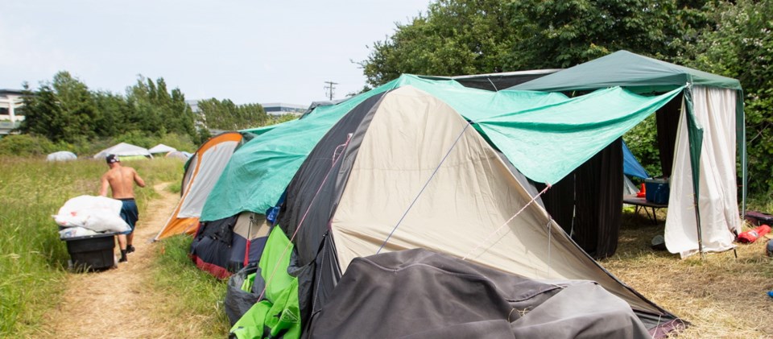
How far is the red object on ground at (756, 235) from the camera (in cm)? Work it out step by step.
Edge pixels: (737, 241), (771, 228)
Physical size ≈ 39.7 cm
Size in the image = √((771 − 737)² + (241 − 228)²) = 36 px
Focal length ≈ 460 px
Depth = focal length × physical size ÷ size in the image = 460 × 39.7 ÷ 36 = 507.3 cm
